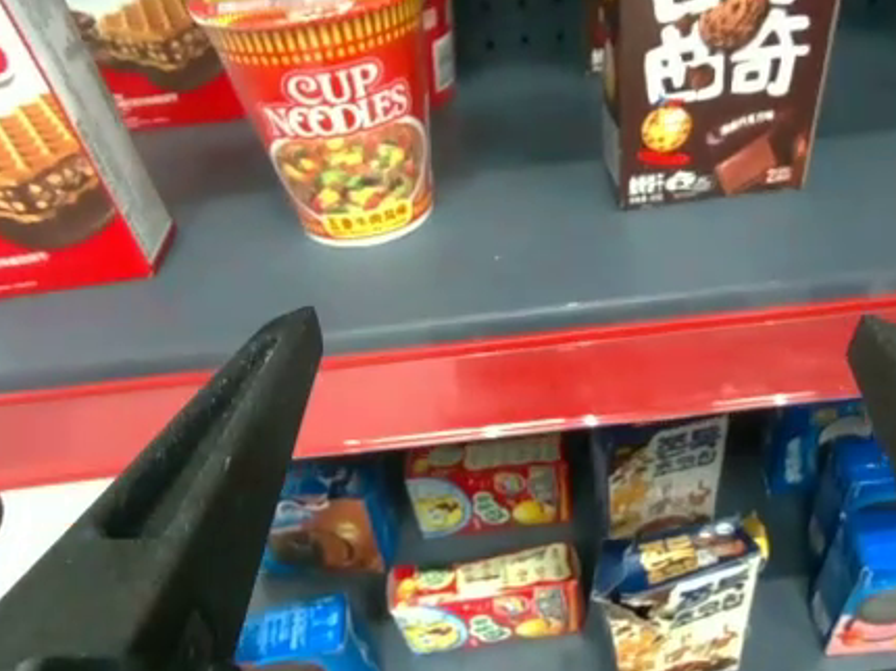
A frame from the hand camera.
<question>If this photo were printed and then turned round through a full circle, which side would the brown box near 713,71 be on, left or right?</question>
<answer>right</answer>
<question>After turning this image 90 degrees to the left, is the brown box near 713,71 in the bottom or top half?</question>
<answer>top</answer>
